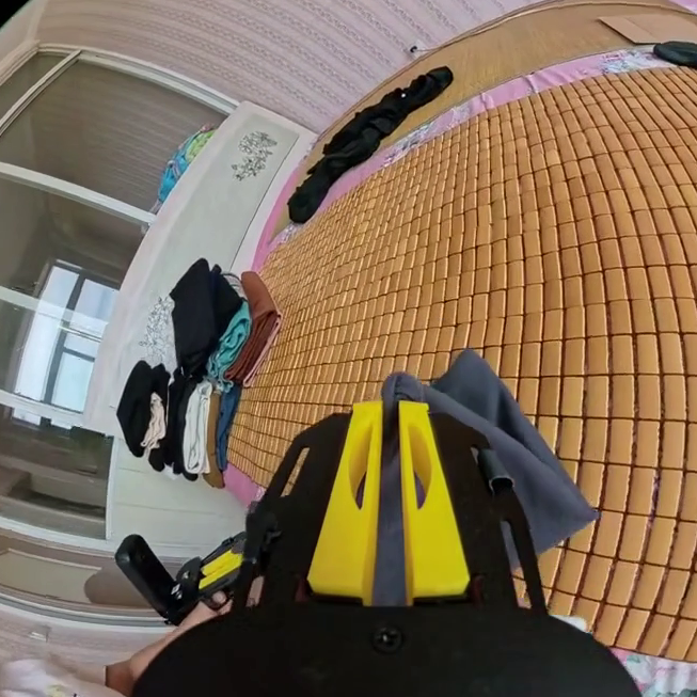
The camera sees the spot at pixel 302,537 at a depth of 6.2 cm.
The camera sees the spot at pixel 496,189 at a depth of 40.0 cm.
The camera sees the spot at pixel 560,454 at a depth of 21.4 cm.
